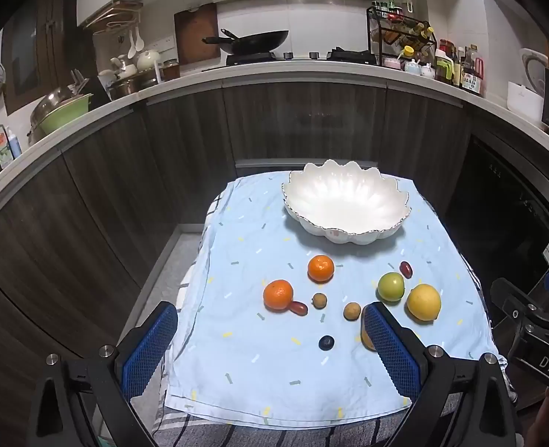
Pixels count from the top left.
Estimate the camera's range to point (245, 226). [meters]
around 0.483m

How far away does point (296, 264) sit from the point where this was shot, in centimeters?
around 40.1cm

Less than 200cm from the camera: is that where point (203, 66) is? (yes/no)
yes

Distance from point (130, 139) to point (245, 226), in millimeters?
around 655mm

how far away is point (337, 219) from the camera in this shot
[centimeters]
around 48.3cm

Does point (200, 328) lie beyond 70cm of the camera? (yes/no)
no

